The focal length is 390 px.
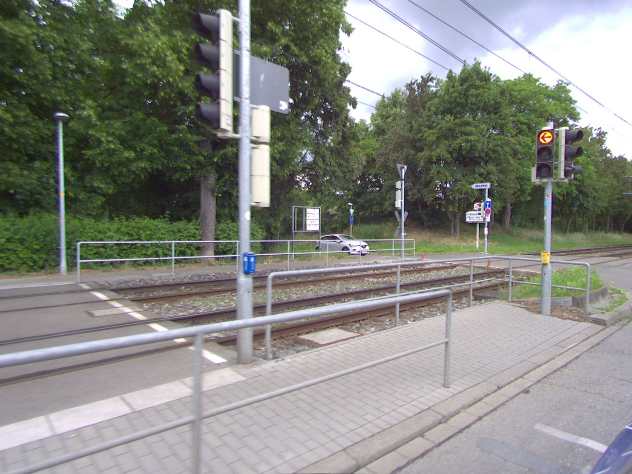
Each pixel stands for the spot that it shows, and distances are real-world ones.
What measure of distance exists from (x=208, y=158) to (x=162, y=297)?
22.0 feet

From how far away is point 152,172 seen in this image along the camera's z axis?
15442 mm

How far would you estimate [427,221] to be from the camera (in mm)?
35985

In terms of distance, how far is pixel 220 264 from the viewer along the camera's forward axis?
13.8 metres

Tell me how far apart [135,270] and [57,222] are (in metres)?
2.46

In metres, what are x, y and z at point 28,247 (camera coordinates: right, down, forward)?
(-7.73, 0.26, 10.68)

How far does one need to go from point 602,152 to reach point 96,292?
167 feet

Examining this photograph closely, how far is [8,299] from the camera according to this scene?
7.23 metres

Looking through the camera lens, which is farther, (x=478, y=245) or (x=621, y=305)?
(x=478, y=245)

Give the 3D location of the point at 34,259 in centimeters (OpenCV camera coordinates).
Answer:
(-767, 59, 1087)

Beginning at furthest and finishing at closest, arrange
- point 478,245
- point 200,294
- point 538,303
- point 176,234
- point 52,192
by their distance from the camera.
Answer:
point 478,245
point 176,234
point 52,192
point 200,294
point 538,303

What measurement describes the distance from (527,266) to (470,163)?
712 inches

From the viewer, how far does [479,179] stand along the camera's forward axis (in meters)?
29.5

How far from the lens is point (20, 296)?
7658mm

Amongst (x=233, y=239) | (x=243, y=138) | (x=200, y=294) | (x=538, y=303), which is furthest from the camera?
(x=233, y=239)

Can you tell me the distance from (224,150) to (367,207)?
120 ft

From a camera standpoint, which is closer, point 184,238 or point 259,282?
point 259,282

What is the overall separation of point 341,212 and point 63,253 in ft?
112

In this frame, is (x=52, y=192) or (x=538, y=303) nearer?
(x=538, y=303)

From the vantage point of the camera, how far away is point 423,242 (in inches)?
1269

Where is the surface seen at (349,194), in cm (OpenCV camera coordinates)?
(337, -413, 3905)

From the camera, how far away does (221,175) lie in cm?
1441

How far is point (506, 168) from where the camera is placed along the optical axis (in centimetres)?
3073
